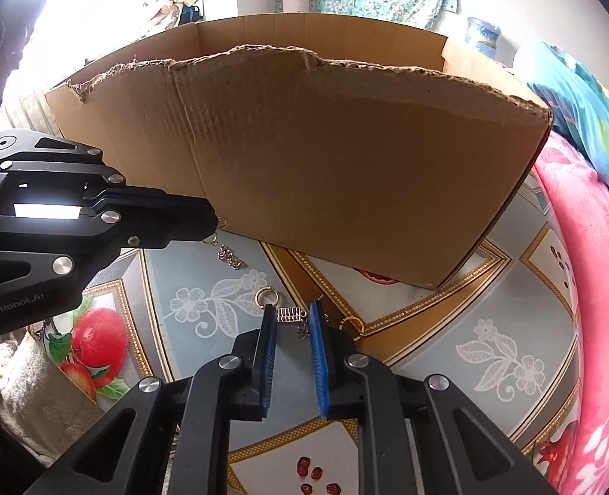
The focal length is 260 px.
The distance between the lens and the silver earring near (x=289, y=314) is 131 millimetres.
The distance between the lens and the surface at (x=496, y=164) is 70 millimetres.
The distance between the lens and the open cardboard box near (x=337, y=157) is 93 millimetres.
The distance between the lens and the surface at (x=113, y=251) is 80 millimetres.
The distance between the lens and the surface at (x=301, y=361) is 118 millimetres.
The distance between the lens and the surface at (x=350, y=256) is 140 millimetres.
